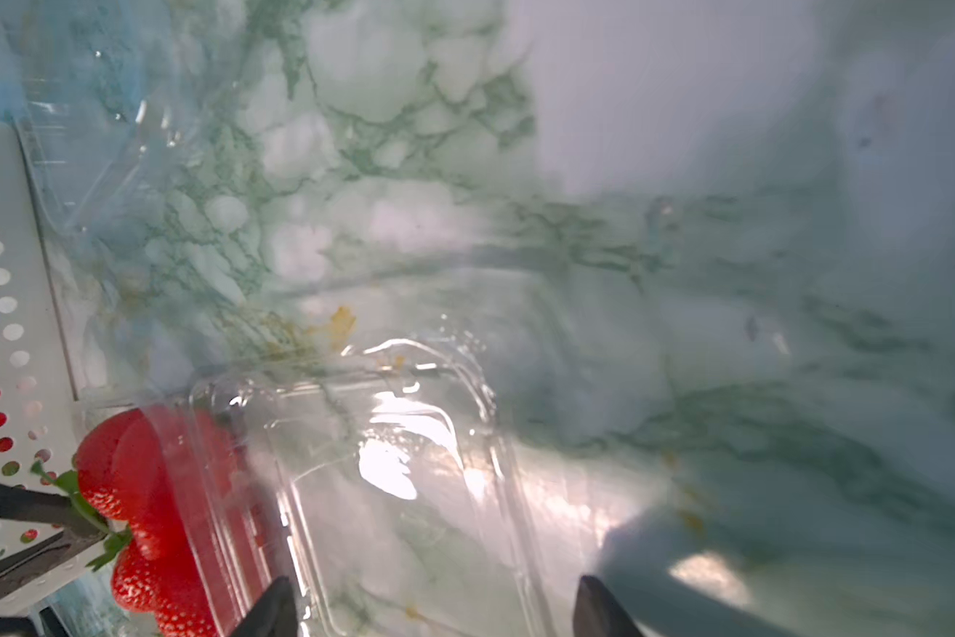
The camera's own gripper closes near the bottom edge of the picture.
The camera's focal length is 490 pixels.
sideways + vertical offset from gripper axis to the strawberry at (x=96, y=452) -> Left 111 mm, down 22 mm
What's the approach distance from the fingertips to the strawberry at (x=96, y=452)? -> 67 mm
